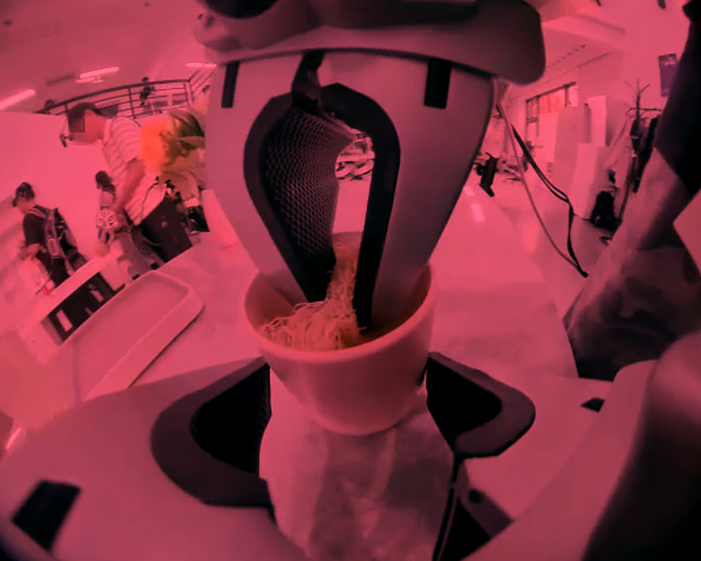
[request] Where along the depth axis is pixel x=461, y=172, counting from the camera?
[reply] ~5.7 cm.
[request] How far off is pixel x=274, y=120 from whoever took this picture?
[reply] ~6.0 cm.
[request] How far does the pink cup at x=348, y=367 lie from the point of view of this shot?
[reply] ~6.7 cm.
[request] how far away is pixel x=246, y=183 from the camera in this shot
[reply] ~7.5 cm.
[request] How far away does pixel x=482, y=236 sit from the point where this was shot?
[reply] ~26.9 cm.
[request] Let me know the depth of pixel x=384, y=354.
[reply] ~6.5 cm.
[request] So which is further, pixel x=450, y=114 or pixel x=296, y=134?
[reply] Pixel x=296, y=134.
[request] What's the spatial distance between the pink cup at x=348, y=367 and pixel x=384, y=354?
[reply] ~1.4 cm.
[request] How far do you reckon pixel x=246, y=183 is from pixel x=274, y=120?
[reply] ~3.0 cm.
